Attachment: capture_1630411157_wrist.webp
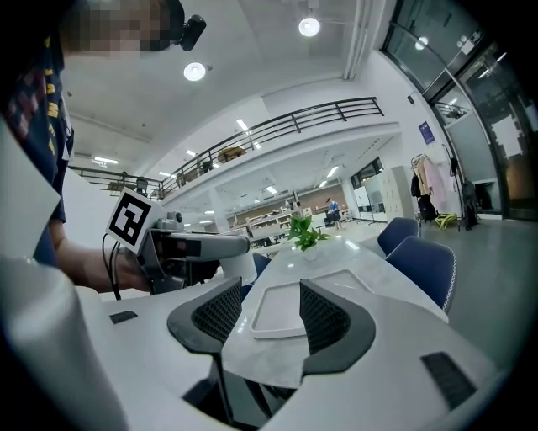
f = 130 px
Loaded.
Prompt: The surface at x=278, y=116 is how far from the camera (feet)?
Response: 10 feet

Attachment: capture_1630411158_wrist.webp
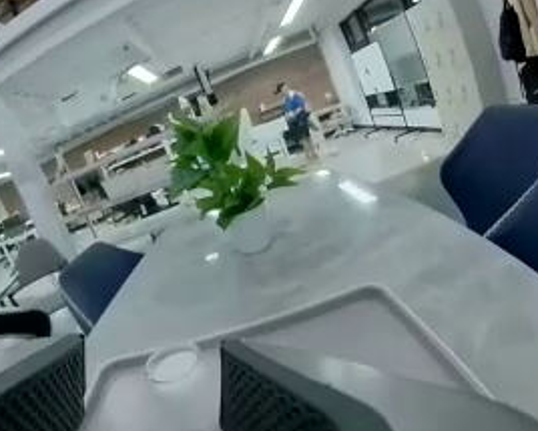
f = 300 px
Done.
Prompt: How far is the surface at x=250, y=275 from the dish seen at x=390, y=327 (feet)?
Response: 1 foot

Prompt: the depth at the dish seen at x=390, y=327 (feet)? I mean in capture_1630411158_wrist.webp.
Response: 1 foot

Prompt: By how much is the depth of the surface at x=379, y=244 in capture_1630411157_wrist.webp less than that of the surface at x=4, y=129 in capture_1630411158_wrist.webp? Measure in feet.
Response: 4 feet

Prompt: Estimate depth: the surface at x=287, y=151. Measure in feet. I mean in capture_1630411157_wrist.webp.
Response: 9 feet

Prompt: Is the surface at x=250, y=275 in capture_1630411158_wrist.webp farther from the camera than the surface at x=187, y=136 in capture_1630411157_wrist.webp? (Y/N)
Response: N

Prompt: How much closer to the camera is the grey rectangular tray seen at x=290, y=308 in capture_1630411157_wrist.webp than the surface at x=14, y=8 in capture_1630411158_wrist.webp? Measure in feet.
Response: 5 feet

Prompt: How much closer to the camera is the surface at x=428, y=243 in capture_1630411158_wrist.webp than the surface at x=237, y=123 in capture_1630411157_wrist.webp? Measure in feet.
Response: 14 feet

